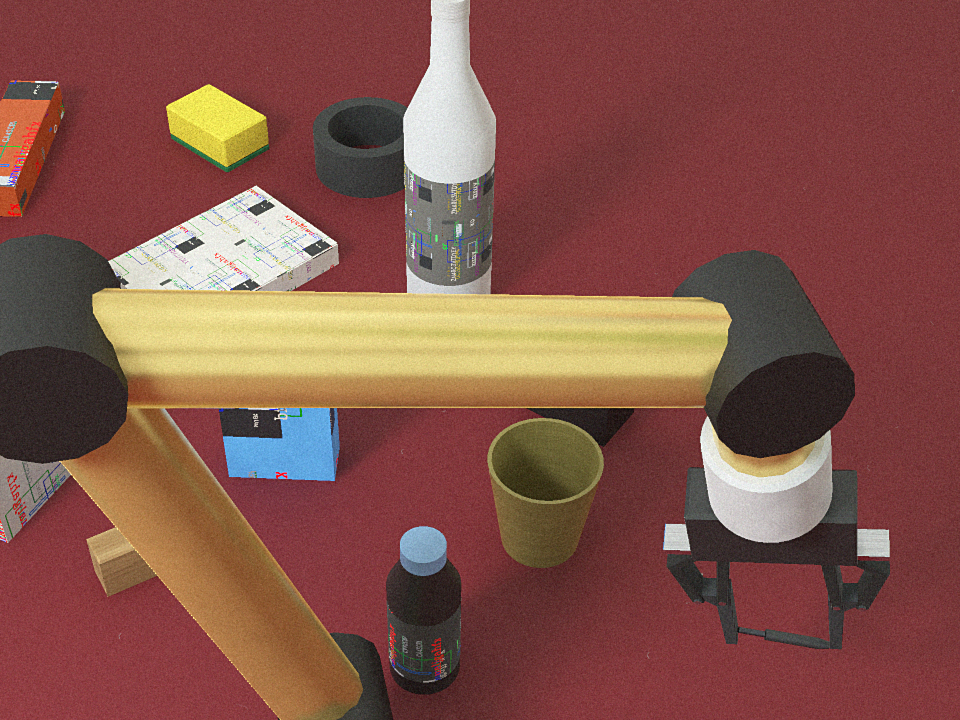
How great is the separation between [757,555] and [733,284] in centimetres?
20.2

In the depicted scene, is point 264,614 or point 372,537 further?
point 372,537

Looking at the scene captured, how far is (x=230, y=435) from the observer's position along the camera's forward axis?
1.080 meters

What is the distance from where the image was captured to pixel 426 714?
96.1cm

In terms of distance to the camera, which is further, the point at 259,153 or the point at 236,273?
the point at 259,153

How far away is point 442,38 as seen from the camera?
1086mm

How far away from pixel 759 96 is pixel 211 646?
874mm

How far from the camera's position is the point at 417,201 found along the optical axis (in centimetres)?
117.6

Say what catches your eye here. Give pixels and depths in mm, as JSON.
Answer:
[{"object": "bottle", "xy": [449, 166], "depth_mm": 1139}]

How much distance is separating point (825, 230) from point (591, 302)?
77.5cm

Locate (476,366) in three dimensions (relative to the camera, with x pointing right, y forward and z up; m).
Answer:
(-0.002, 0.622, -0.003)

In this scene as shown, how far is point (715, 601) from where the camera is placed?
0.871 meters

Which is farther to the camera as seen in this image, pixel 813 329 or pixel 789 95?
pixel 789 95

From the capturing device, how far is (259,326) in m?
0.605

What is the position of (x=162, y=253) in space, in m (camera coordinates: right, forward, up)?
(-0.288, 1.276, 0.097)

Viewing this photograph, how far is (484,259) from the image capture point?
1.227m

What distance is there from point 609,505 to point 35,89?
30.00 inches

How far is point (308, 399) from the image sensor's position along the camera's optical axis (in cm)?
61.9
